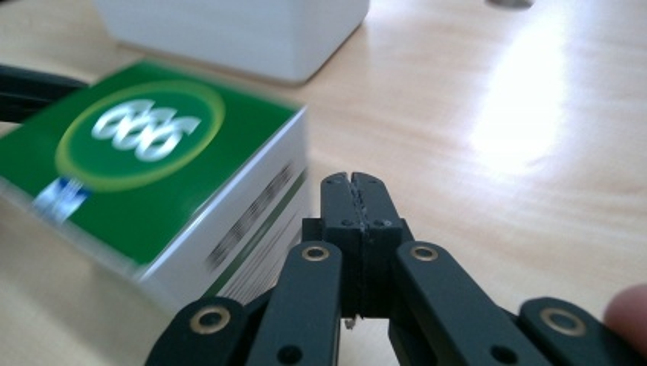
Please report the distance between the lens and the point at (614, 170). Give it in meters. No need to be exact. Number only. 0.19
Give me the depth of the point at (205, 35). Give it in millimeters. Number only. 265
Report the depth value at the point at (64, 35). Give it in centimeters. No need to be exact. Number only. 33
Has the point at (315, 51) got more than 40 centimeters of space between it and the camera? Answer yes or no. no
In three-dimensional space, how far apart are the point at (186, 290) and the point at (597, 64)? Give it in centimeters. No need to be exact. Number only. 34
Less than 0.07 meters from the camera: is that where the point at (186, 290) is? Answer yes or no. no
